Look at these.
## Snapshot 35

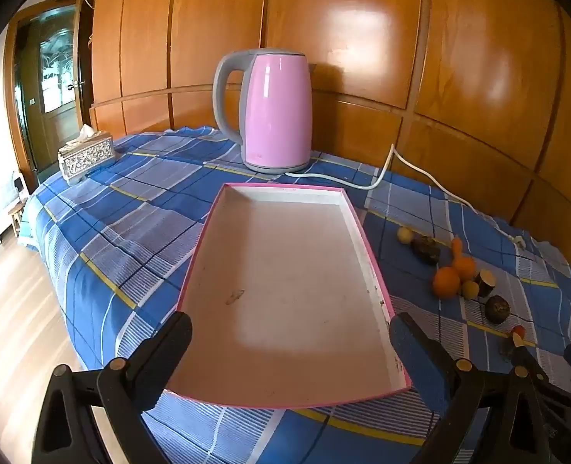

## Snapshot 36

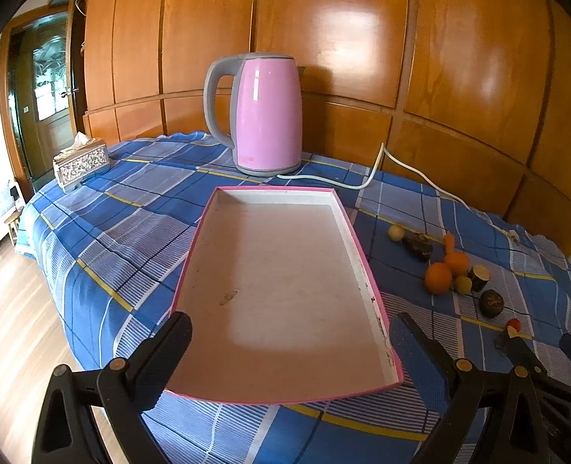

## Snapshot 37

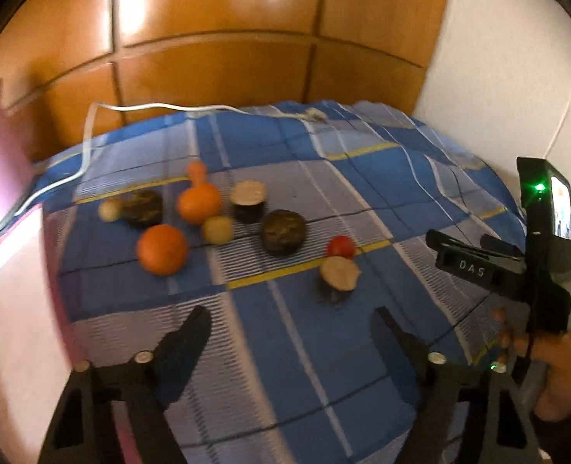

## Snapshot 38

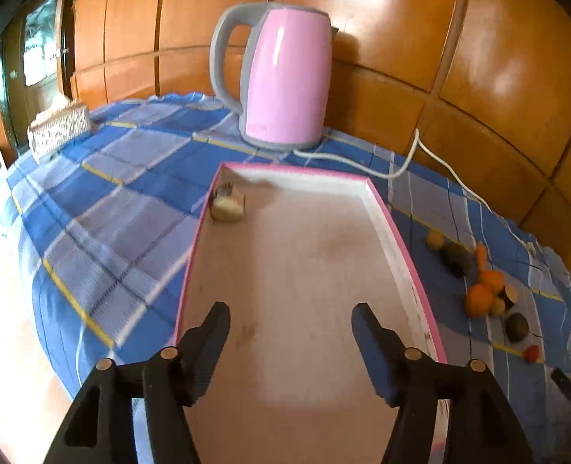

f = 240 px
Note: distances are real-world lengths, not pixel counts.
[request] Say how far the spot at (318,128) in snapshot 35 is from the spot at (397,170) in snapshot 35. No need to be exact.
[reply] about 22 cm
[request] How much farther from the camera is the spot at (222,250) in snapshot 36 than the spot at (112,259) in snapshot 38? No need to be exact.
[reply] 10 cm
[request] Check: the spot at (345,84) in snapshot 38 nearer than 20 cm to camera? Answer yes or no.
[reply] no
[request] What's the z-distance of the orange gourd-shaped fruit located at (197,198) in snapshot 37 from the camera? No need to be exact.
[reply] about 19 cm
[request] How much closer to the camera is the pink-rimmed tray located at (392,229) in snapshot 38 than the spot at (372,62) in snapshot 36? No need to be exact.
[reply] 18 cm
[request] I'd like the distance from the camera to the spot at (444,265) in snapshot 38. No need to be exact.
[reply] about 25 cm
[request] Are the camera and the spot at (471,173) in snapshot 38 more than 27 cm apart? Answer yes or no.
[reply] yes
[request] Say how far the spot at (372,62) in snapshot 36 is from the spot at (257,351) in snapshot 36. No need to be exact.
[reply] about 57 cm
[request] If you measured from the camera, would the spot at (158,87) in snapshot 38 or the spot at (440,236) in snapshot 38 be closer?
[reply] the spot at (440,236) in snapshot 38
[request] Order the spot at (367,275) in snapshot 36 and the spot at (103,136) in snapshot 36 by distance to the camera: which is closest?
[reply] the spot at (367,275) in snapshot 36
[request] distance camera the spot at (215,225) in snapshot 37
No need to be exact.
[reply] about 19 cm
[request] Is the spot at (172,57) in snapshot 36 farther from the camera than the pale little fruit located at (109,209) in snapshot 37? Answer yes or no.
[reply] yes
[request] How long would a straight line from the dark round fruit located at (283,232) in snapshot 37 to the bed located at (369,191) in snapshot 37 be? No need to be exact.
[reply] about 15 cm
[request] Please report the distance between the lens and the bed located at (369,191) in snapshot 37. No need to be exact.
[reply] about 28 cm
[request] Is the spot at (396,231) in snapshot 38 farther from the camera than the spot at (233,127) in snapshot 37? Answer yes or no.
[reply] no
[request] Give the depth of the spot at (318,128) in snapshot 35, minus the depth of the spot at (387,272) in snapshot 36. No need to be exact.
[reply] 28 cm
